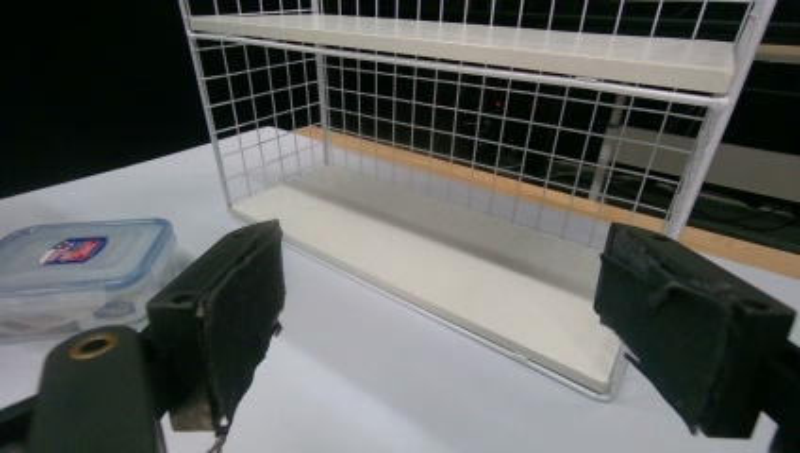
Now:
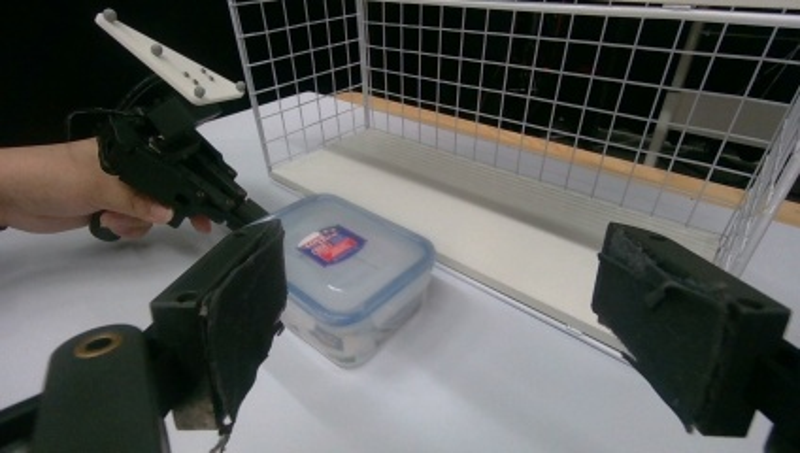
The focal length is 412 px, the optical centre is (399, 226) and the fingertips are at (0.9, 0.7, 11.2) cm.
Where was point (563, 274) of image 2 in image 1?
[512, 304]
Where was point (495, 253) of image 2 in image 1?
[448, 286]
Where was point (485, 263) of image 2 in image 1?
[439, 295]
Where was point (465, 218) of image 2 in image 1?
[420, 252]
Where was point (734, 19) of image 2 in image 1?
[639, 93]
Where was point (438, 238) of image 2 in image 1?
[394, 272]
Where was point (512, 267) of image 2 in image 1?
[464, 298]
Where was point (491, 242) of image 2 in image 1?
[444, 275]
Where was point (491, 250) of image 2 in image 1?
[444, 282]
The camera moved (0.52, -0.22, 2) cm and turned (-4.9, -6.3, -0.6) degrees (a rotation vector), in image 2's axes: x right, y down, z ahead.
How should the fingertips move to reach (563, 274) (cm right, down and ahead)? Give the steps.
Same point in image 1: (512, 304)
Lens distortion: small
Without the rotation = (512, 304) rotated by (4.9, 6.3, 0.6) degrees = (560, 272)
Disparity in x = 560 - 563 = -3 px, too small to triangulate
Depth by eye ≈ 29.5 cm
Right of the camera = (x - centre x) * depth / focal length = (563 - 399) * 29.5 / 412 = 11.7 cm
Down from the camera = (y - centre y) * depth / focal length = (274 - 226) * 29.5 / 412 = 3.4 cm
Offset = (right, down, depth) - fingertips = (11.7, 3.4, 29.5) - (0.9, 0.7, 11.2) = (10.8, 2.7, 18.3) cm
If I closed now, would that point be between the fingertips? no
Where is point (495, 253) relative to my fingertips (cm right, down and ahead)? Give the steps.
Same point in image 1: (448, 286)
Lens distortion: small
Without the rotation = (448, 286) rotated by (4.9, 6.3, 0.6) degrees = (494, 252)
Disparity in x = 494 - 495 = -1 px, too small to triangulate
Depth by eye ≈ 31.7 cm
Right of the camera = (x - centre x) * depth / focal length = (495 - 399) * 31.7 / 412 = 7.4 cm
Down from the camera = (y - centre y) * depth / focal length = (253 - 226) * 31.7 / 412 = 2.1 cm
Offset = (right, down, depth) - fingertips = (7.4, 2.1, 31.7) - (0.9, 0.7, 11.2) = (6.5, 1.4, 20.5) cm
If I closed now, would that point be between the fingertips? no
